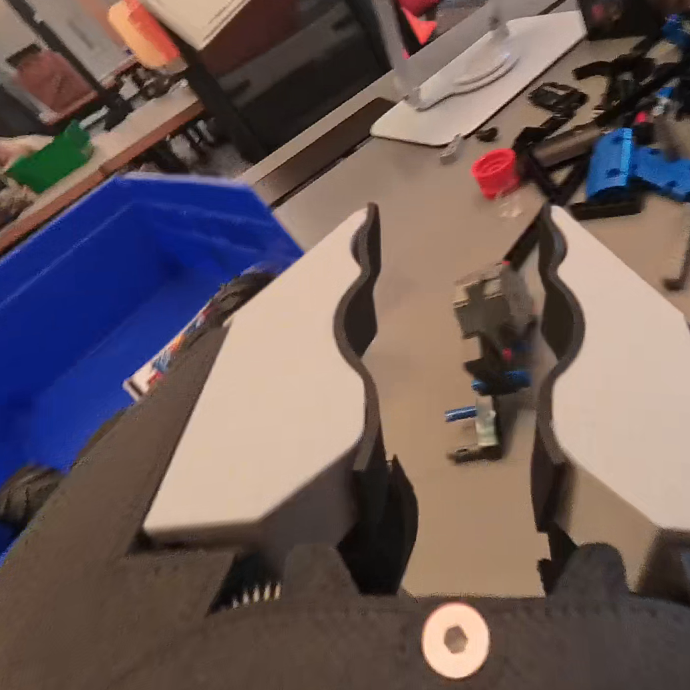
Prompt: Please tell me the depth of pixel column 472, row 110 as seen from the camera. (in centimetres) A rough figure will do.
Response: Depth: 44 centimetres.

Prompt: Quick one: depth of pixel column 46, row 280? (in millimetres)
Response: Approximately 510 millimetres.

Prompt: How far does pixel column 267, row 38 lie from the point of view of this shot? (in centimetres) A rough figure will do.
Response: Approximately 136 centimetres.

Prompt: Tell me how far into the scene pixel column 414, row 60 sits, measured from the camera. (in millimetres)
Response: It's roughly 651 millimetres from the lens.

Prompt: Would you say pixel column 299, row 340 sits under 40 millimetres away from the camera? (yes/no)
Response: No.

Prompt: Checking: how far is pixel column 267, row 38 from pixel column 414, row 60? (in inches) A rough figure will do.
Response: They're about 34 inches apart.

